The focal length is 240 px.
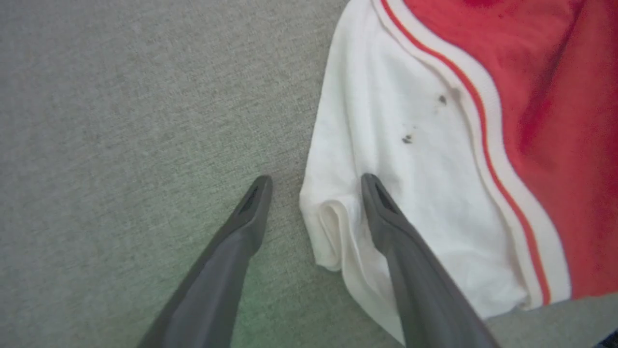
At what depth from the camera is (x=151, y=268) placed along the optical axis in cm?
9.6

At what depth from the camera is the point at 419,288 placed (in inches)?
2.46

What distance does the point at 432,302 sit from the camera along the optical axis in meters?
0.06

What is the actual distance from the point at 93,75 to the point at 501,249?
205mm

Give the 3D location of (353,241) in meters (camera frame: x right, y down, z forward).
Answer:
(0.018, 0.030, 0.091)

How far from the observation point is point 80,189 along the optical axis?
0.333ft

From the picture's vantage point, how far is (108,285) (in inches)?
3.74

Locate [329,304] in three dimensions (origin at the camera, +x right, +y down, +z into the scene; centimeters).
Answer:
(0.9, 5.8, 9.6)

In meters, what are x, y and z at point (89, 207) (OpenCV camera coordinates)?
(-0.095, 0.018, 0.100)

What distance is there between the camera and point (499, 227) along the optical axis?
9.8 cm

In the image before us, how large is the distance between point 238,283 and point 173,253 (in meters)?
0.04

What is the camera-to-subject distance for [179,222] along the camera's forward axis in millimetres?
99

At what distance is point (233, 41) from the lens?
11.5cm

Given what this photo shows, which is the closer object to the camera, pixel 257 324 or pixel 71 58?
pixel 257 324

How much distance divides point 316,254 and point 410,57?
9.7 cm

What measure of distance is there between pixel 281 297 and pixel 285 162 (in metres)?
0.06

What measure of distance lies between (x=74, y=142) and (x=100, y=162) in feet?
0.06

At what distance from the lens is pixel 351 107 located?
104 mm

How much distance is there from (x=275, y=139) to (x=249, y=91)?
2.6cm
